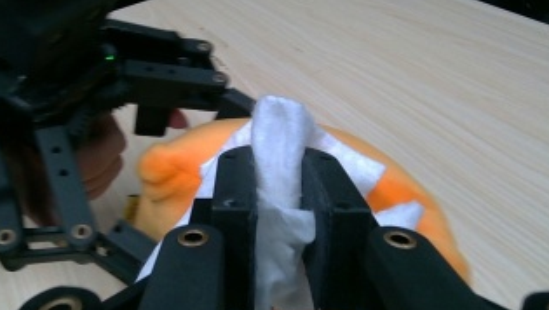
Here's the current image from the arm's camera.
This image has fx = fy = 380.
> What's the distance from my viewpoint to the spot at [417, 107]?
35.0 centimeters
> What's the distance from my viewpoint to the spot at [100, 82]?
15.2 centimeters
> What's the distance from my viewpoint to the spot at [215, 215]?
7.1 centimeters
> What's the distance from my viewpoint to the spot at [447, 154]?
30.9 centimeters
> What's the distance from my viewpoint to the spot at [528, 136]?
32.5 centimeters
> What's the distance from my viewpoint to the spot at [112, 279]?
22.4 centimeters
